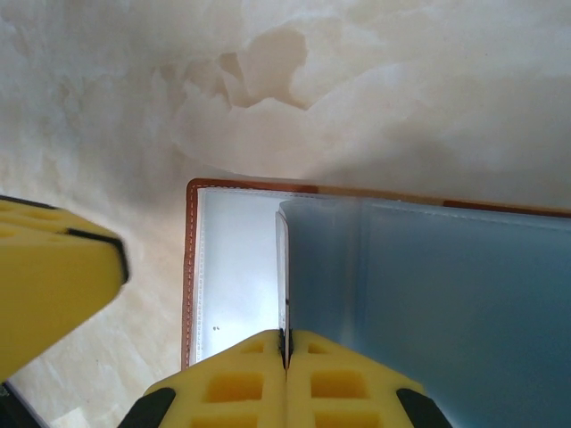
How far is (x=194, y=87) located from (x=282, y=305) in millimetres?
97

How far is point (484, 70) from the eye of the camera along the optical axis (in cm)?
9.0

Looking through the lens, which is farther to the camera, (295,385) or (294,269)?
(294,269)

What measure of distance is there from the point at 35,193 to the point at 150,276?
5.32 inches

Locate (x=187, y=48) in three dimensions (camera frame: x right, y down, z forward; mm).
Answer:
(-41, -72, 147)

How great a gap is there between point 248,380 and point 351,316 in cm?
5.6

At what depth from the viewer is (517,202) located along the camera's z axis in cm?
8.9

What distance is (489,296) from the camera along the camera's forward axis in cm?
9.4

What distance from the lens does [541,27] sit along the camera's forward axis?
82 millimetres

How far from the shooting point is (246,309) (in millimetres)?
142

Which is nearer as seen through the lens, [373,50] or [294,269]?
[373,50]

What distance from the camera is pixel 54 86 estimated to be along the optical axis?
214 millimetres

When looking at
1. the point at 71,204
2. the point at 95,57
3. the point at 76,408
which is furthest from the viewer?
the point at 76,408

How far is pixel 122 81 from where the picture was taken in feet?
0.575

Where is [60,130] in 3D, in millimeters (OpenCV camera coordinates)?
(-141, -54, 217)

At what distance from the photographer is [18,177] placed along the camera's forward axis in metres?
0.260

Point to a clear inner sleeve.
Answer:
(284, 267)

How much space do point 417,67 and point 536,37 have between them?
2.7 centimetres
